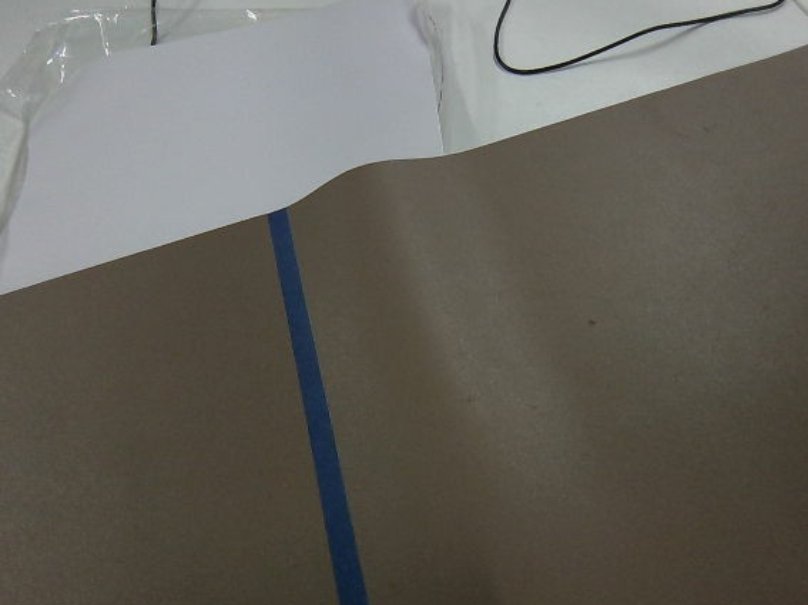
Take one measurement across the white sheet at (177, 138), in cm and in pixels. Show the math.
Actual size ≈ 32.7 cm
Edges: (24, 185), (429, 61)
Size in pixels = sqrt((429 - 24)^2 + (185 - 61)^2) = 424 px
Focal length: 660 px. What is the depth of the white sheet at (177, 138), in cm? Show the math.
Depth = focal length * actual size / size in pixels = 660 * 32.7 / 424 = 50.9 cm
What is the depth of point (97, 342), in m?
0.307
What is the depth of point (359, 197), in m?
0.328
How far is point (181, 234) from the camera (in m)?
0.462
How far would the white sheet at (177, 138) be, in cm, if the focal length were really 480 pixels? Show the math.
Depth = focal length * actual size / size in pixels = 480 * 32.7 / 424 = 37.0 cm
